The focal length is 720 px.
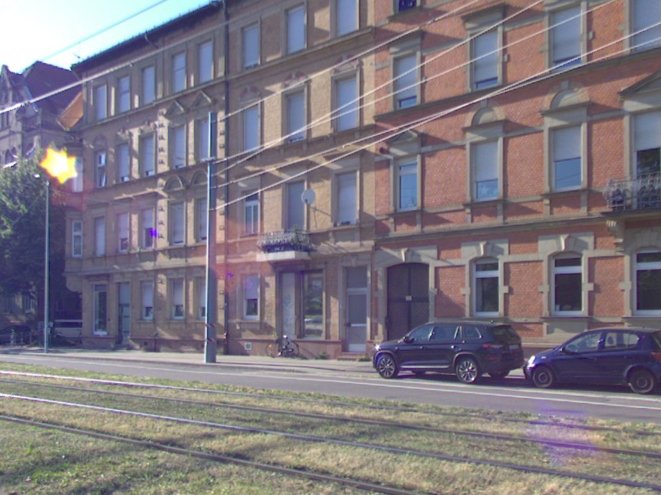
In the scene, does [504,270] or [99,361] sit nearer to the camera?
[504,270]

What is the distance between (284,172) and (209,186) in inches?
144

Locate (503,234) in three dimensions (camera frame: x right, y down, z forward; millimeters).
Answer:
(5695, -399, 23975)

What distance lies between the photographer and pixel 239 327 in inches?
1257

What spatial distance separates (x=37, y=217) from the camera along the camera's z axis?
4354 centimetres

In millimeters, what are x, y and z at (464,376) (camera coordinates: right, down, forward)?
(3652, 3442, 19527)

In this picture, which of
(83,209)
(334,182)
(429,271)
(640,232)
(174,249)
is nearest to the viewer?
(640,232)

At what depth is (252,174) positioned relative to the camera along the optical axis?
32239mm

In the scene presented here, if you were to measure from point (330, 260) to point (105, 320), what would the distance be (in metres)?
16.3

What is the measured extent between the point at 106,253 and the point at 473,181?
73.9 ft

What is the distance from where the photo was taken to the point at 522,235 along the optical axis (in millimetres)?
23611

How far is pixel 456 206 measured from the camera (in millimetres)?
25298

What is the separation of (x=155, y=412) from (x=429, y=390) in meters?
9.11

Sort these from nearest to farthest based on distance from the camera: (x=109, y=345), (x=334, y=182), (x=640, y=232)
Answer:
1. (x=640, y=232)
2. (x=334, y=182)
3. (x=109, y=345)

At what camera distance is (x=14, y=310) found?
63.7 meters

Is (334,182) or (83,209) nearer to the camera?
(334,182)

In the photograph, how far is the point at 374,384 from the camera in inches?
814

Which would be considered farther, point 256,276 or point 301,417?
point 256,276

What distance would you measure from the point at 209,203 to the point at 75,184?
18114mm

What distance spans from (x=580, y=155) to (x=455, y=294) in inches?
232

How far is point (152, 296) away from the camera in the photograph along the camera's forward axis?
36.3m

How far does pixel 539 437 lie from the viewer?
8476 mm

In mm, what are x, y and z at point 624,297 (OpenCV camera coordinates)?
(8620, 1429, 21371)
